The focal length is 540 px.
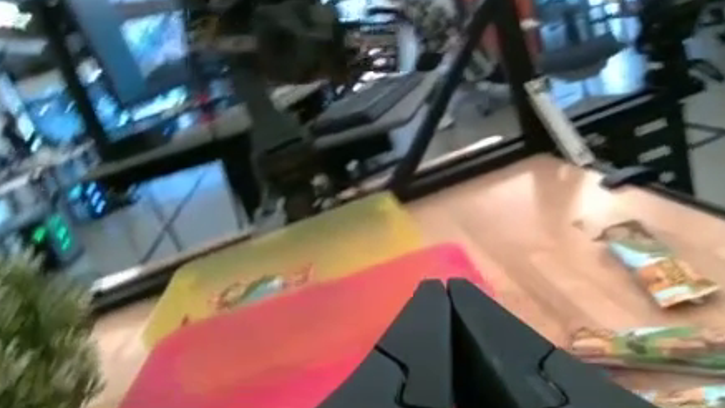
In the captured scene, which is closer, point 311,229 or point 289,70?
point 289,70

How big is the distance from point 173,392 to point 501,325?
37.5cm

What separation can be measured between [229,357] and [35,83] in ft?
15.626

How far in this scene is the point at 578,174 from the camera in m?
0.644

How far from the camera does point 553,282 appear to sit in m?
0.444

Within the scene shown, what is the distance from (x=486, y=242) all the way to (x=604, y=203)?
130 millimetres

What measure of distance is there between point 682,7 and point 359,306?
2.242ft

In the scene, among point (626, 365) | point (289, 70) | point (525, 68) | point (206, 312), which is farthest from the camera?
point (525, 68)

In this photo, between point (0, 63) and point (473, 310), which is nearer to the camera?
point (473, 310)

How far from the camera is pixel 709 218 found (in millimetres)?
446

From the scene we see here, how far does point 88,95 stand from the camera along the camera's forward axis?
1.227 metres

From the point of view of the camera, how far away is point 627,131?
791mm

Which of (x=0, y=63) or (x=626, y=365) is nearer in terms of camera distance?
(x=626, y=365)

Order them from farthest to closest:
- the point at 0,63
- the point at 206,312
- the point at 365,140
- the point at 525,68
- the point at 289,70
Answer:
the point at 0,63 > the point at 365,140 > the point at 525,68 > the point at 206,312 > the point at 289,70

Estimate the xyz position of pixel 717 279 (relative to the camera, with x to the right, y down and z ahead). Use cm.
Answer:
(25.4, 5.4, 36.9)

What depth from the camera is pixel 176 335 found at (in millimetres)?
444

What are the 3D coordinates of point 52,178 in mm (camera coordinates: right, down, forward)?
(-2465, -206, 4390)

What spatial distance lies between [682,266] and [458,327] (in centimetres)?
36.8

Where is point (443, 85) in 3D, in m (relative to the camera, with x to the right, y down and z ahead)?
(0.114, -0.166, 0.747)

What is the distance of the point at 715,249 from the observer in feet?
1.323

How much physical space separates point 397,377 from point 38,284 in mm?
314

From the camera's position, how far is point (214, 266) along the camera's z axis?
2.209ft

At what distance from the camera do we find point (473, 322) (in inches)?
3.27
